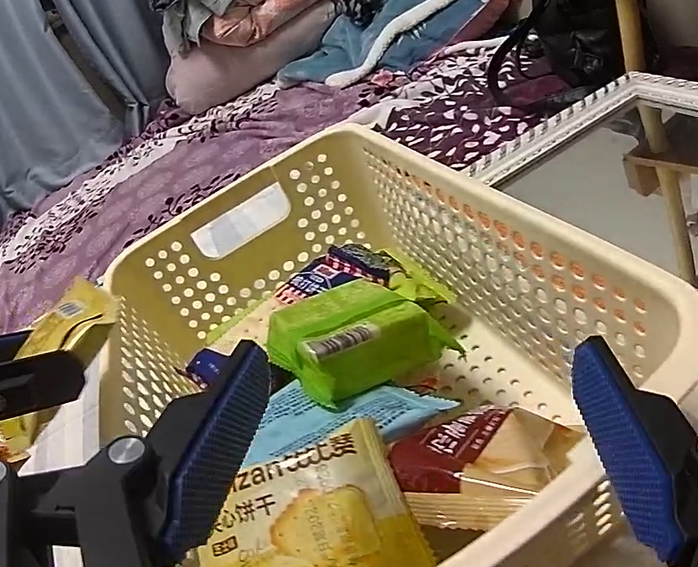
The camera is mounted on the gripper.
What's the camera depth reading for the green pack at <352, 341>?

0.204 metres

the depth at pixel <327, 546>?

0.136 metres

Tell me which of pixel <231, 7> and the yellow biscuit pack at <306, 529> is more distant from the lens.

pixel <231, 7>

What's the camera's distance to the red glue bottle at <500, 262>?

There isn't a red glue bottle in this view.

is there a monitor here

no

